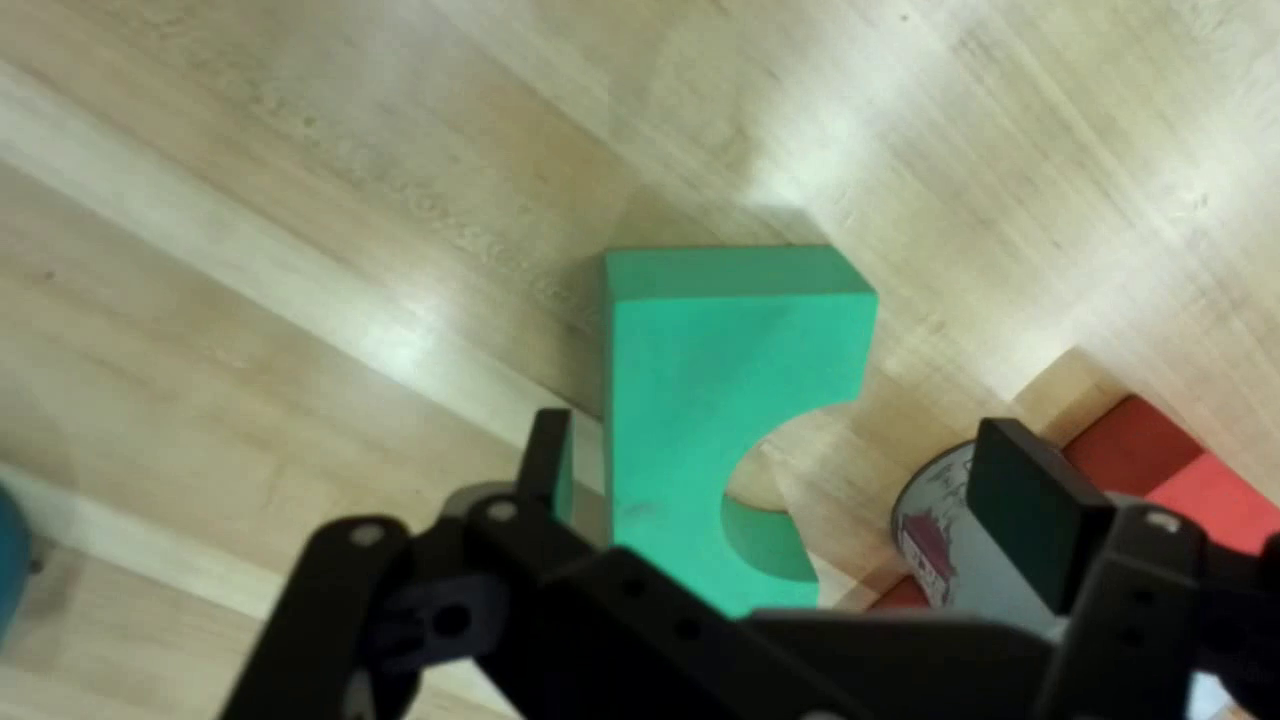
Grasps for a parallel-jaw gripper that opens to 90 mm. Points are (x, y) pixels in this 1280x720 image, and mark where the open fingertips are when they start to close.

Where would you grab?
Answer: [[548, 476], [764, 451]]

